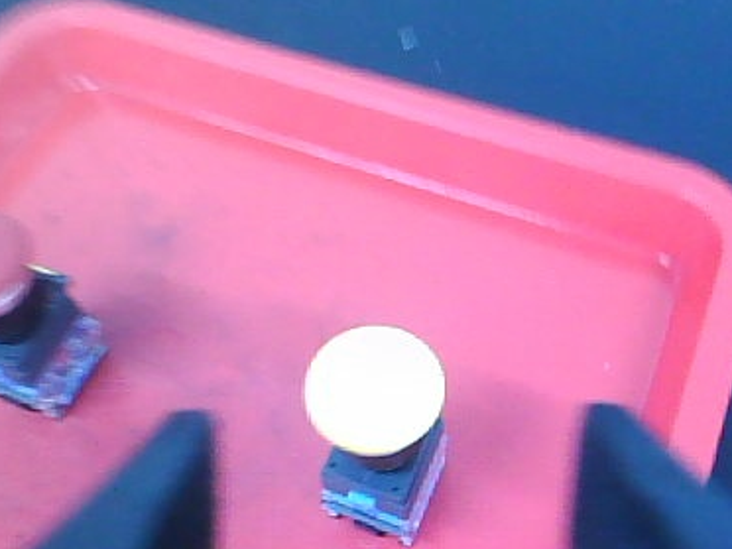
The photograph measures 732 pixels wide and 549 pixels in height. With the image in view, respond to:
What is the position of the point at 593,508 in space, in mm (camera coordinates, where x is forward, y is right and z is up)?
(92, 21, -22)

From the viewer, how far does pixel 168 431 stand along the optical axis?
0.358ft

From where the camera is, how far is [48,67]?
17.57 inches

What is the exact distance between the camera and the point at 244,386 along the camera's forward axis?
14.30 inches

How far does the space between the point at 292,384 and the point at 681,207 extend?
0.160 m

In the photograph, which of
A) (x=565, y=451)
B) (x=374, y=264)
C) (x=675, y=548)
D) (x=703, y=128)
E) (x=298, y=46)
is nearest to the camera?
(x=675, y=548)

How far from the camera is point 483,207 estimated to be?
0.403 metres

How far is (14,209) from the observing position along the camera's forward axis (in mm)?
422

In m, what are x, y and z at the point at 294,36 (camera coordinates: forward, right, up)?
(0.478, -0.036, 0.118)

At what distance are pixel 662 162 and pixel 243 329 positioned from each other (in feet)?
0.575

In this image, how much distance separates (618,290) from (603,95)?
109mm

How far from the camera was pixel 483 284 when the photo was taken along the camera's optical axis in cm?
38.3

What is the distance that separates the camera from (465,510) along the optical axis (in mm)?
331

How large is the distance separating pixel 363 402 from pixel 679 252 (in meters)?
0.161

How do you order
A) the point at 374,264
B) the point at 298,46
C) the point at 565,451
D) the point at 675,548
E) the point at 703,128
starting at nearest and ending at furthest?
the point at 675,548
the point at 565,451
the point at 374,264
the point at 703,128
the point at 298,46

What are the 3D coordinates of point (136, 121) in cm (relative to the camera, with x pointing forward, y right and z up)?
(44.7, -10.5, 7.0)

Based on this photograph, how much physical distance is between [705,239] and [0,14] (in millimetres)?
364

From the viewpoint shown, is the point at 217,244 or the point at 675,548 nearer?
the point at 675,548

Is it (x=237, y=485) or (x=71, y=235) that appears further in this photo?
(x=71, y=235)

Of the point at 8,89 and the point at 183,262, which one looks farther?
the point at 8,89

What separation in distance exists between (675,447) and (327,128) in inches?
7.75

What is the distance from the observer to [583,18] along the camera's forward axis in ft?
1.546

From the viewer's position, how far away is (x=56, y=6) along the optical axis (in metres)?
0.453
